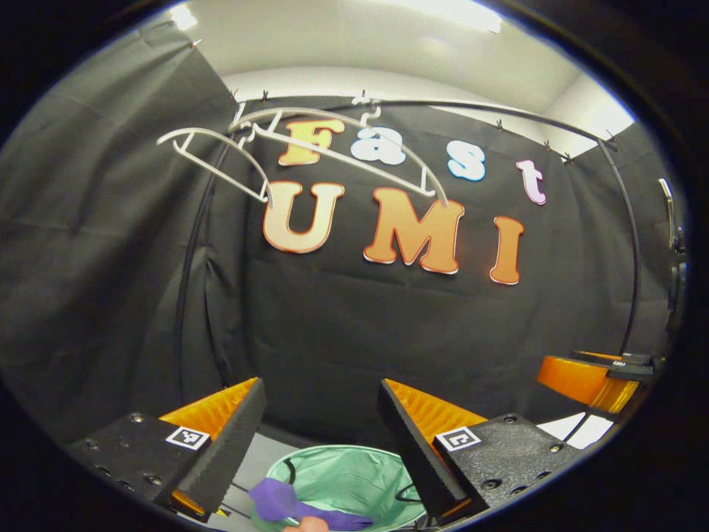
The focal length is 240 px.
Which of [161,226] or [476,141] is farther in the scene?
[476,141]

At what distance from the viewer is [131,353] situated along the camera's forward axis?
445 millimetres

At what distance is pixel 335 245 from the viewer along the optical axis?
83.5 centimetres

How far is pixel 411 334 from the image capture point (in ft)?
2.54

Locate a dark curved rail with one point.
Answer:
[523, 114]

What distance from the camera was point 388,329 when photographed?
0.78 metres

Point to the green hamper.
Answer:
[364, 475]

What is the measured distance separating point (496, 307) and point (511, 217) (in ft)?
1.39

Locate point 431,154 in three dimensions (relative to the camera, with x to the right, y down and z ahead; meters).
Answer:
(0.338, -0.527, 0.870)

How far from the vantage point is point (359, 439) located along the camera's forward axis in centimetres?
71.1

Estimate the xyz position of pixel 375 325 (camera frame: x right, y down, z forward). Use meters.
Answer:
(0.073, 0.229, 0.786)

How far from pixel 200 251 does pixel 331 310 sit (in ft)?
1.95

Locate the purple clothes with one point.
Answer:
(278, 501)

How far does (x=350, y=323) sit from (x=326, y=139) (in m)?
0.85

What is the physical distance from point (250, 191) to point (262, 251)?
0.30 m

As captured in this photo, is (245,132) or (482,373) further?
(245,132)

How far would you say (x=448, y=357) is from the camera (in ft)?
2.49

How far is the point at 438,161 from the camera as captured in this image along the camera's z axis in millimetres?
866

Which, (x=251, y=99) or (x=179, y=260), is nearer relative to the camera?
(x=179, y=260)

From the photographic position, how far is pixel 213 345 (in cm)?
80.7
